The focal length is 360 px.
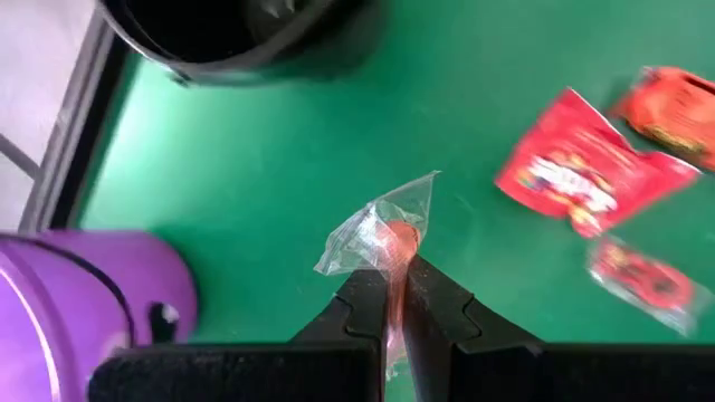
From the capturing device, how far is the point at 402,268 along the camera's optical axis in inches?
3.68

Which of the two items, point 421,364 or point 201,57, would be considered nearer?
point 421,364

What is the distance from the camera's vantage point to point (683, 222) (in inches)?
8.24

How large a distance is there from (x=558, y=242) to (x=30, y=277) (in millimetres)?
296

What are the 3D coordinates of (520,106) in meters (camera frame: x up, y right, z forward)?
(0.062, 0.100, 0.227)

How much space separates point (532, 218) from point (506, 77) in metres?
0.091

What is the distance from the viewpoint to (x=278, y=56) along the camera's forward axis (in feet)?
0.486

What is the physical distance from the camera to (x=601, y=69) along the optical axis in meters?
0.212

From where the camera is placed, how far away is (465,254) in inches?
9.73

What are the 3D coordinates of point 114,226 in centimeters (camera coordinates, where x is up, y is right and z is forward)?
(-2.0, -22.9, 33.3)

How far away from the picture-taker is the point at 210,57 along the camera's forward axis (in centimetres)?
19.8

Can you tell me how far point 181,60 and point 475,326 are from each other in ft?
0.555

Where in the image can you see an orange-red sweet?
(384, 237)

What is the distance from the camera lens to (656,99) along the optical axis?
7.48 inches

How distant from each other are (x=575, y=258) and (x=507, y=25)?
0.501ft

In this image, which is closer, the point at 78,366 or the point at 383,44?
the point at 78,366

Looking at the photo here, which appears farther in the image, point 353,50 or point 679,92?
point 353,50

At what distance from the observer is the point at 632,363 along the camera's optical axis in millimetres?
35
